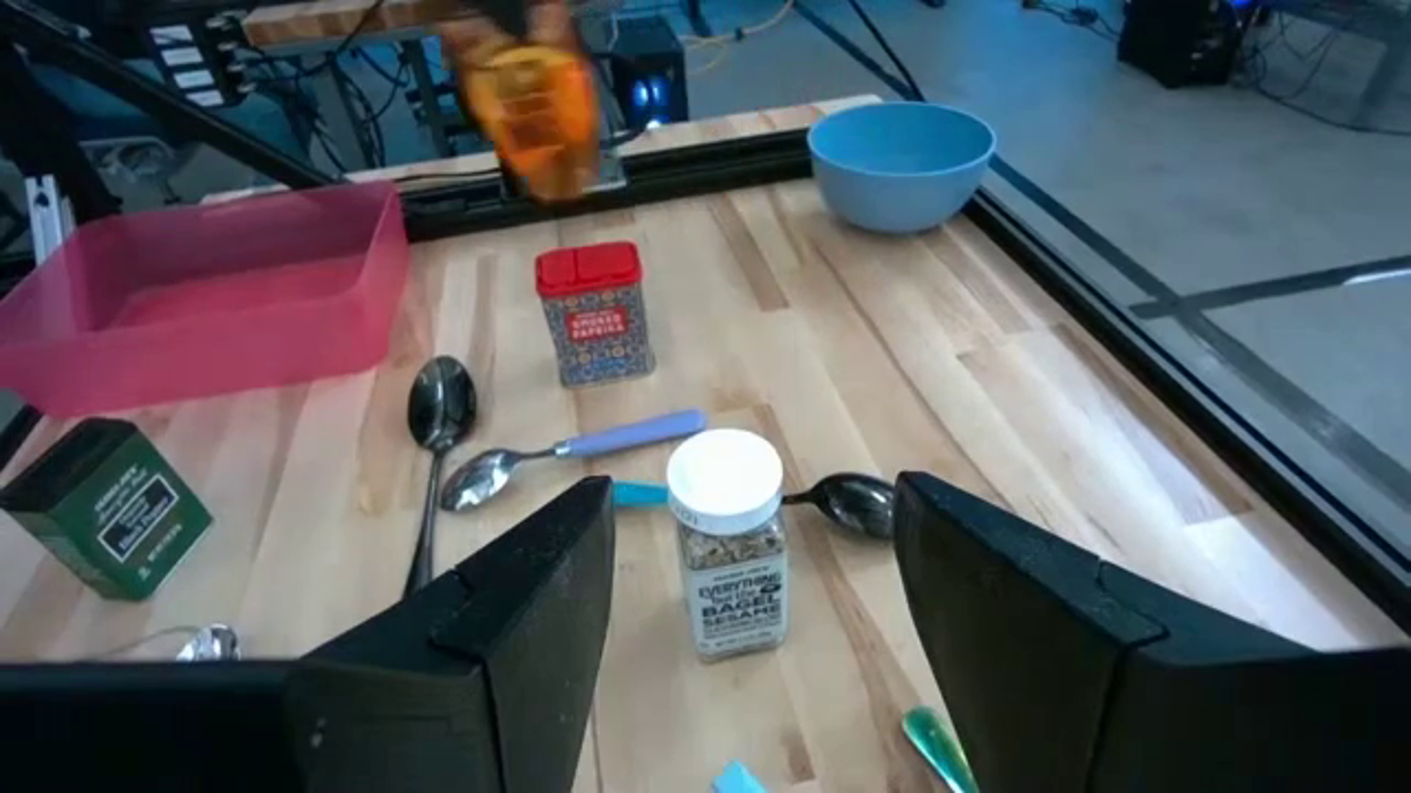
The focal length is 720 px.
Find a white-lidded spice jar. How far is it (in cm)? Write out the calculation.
Pixel: (722, 470)
Opposite edges: (679, 546), (782, 541)
Size in pixels = √((782 − 679)² + (546 − 541)²) = 103 px
Actual size ≈ 4.1 cm
Depth = focal length × actual size / size in pixels = 720 × 4.1 / 103 = 28.7 cm
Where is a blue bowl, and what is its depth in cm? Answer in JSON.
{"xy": [905, 153], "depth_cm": 64.0}
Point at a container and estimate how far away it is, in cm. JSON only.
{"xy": [272, 263], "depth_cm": 62.1}
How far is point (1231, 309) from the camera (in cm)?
187.9
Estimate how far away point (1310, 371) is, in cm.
168.8
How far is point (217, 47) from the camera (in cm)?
146.5
